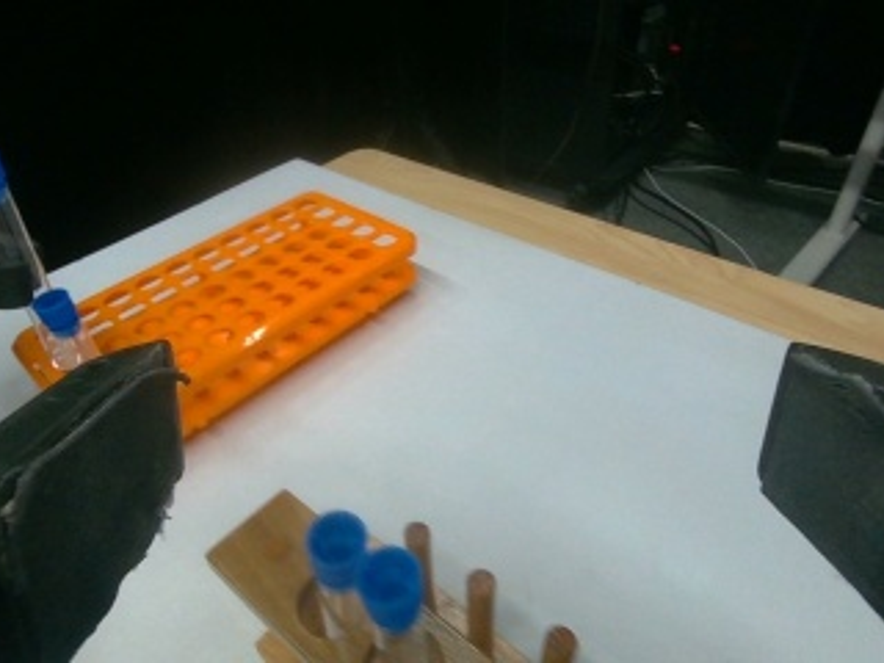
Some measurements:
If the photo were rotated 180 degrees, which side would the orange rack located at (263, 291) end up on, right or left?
right
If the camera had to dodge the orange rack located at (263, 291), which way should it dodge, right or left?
right
